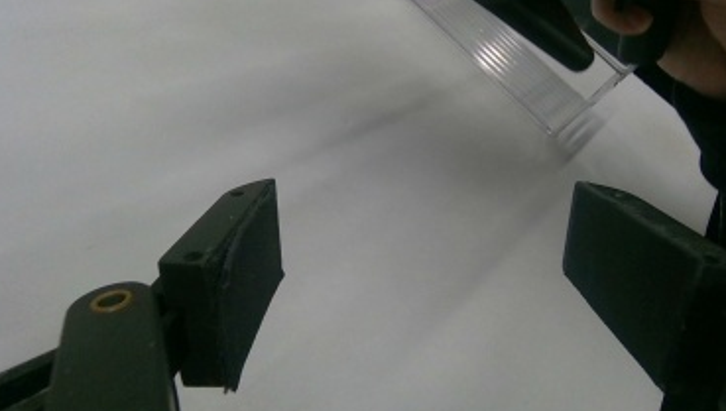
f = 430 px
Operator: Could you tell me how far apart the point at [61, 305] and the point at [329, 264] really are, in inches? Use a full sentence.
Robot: The vector from the point at [61, 305] to the point at [329, 264] has a length of 4.2 in.
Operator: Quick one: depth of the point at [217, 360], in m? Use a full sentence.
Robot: From the lens, the point at [217, 360] is about 0.071 m away.
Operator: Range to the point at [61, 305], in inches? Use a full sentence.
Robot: The camera sees the point at [61, 305] at a depth of 6.2 in.
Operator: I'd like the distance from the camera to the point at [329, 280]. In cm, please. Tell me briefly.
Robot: The depth of the point at [329, 280] is 20.3 cm.
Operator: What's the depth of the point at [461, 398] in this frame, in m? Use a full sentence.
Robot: The distance between the lens and the point at [461, 398] is 0.196 m.
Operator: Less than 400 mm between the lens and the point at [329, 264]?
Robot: Yep
